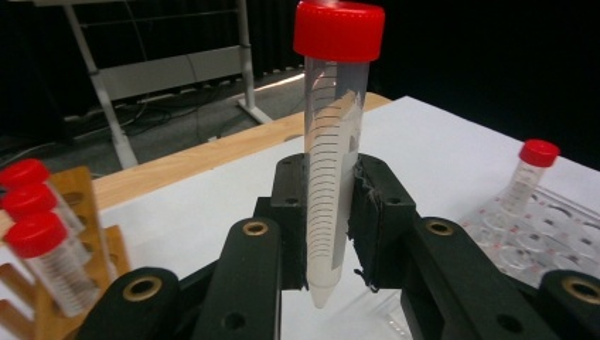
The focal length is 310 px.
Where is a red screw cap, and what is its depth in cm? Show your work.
Pixel: (338, 30)
Opposite edges: (295, 31), (382, 31)
Size in the image = 382 - 295 = 87 px
Real size ≈ 1.9 cm
Depth = focal length · real size / size in the image = 310 · 1.9 / 87 = 6.8 cm
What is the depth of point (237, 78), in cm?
228.6
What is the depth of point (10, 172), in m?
0.17
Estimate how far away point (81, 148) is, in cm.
158.4
